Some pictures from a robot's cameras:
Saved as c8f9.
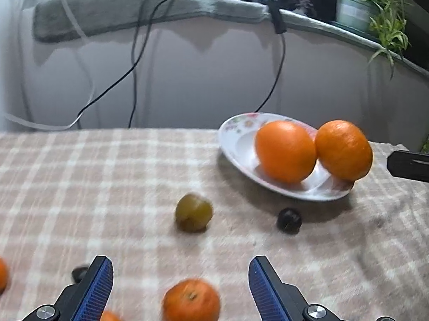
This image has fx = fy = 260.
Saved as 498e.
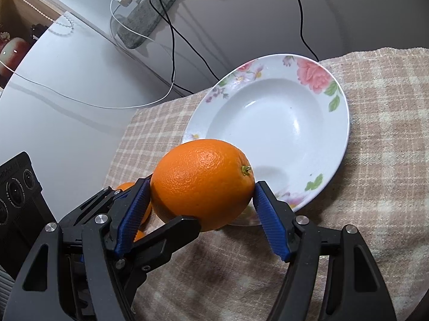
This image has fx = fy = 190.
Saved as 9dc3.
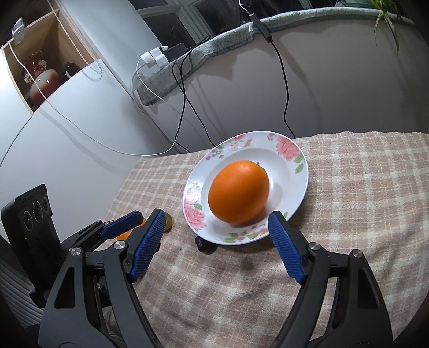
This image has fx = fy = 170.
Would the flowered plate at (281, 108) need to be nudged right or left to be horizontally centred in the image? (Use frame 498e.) left
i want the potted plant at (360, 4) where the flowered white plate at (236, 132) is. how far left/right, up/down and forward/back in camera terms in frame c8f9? 14.0 inches left, then 14.6 inches down, then 2.3 inches back
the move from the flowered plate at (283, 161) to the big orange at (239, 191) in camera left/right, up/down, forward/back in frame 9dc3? 2.7 inches left, then 1.3 inches down, then 1.9 inches back
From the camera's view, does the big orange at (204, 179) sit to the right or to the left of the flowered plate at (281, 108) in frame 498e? left
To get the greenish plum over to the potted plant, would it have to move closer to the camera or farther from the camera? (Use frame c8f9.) farther
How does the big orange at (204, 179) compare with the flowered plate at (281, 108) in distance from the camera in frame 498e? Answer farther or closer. closer
